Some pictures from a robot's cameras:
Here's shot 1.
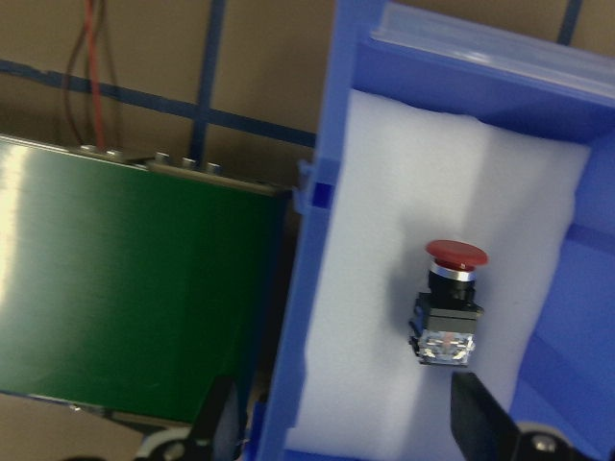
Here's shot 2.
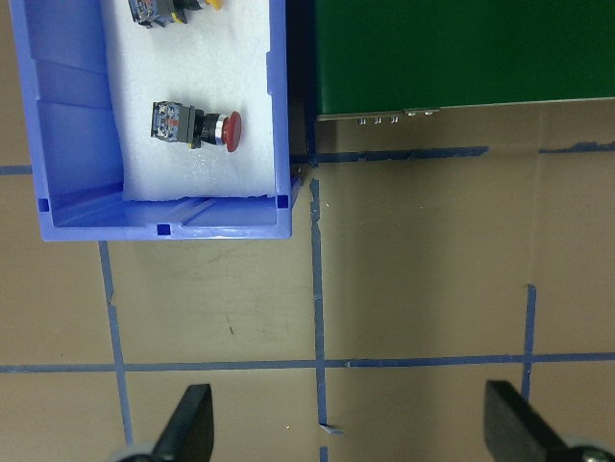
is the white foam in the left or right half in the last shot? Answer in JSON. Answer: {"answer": "left"}
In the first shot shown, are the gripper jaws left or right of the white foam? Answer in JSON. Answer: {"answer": "left"}
